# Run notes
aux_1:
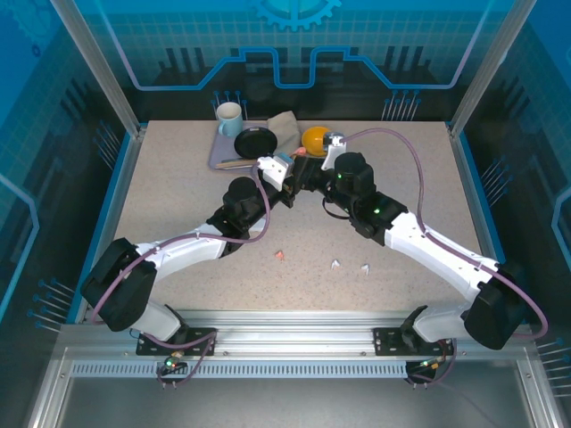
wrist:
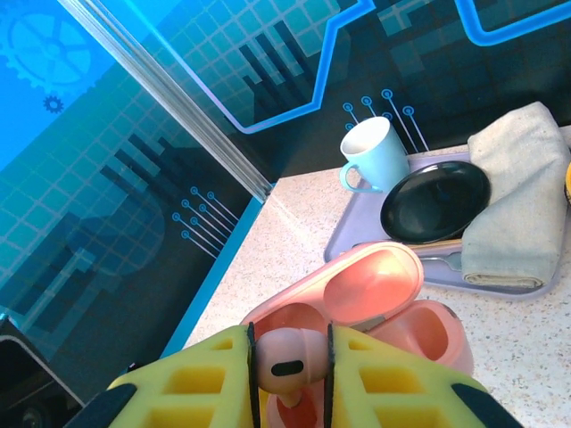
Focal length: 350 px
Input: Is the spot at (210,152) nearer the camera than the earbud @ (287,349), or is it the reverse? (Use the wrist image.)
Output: The earbud @ (287,349)
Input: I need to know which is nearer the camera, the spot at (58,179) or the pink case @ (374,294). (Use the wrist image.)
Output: The pink case @ (374,294)
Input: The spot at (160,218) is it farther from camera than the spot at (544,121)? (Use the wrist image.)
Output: Yes
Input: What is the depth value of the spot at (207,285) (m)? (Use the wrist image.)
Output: 0.760 m
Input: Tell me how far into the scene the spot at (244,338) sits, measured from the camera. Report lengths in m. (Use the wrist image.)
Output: 0.081 m
